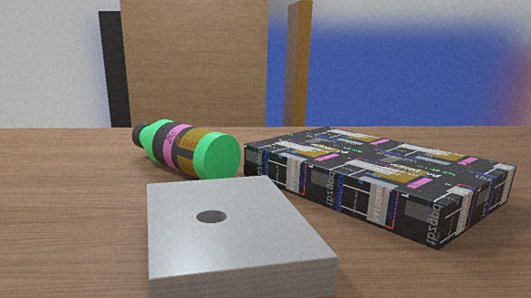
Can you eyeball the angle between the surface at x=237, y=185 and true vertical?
90 degrees
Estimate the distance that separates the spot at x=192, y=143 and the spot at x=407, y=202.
19.7 centimeters
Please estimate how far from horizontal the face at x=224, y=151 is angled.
90 degrees
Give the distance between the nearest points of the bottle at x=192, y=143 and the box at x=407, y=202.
0.8 centimeters
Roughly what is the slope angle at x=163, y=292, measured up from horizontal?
90 degrees
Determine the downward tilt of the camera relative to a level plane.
15 degrees
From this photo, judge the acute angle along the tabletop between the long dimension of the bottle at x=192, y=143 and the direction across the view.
42 degrees
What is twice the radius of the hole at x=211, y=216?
2.0 centimeters
